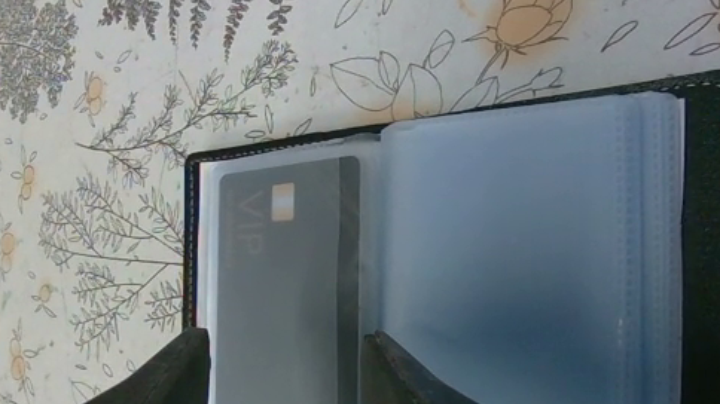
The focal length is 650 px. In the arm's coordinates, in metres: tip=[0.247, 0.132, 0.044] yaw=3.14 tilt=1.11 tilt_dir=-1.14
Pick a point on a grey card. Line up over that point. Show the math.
Grey card: pixel (281, 296)
Spot straight below the gripper: (378, 338)
Error right in the image ≈ -0.025 m
Error up in the image ≈ 0.012 m
Image right, in the arm's axes = (cos(yaw), sin(yaw)) = (cos(3.14), sin(3.14)) = (-1.000, 0.002)
Image up, in the arm's axes = (-sin(yaw), cos(yaw)) = (-0.002, -1.000)
Move = error right × image right + error up × image up = -0.025 × (-1.000, 0.002) + 0.012 × (-0.002, -1.000) = (0.025, -0.012) m
Goal = tip + move = (0.247, 0.132) + (0.025, -0.012) = (0.272, 0.120) m
Length of the move = √(0.025² + (-0.012)²) = 0.028 m
Lined up before the move (within 0.02 m)? 0.028 ≥ 0.02, so no
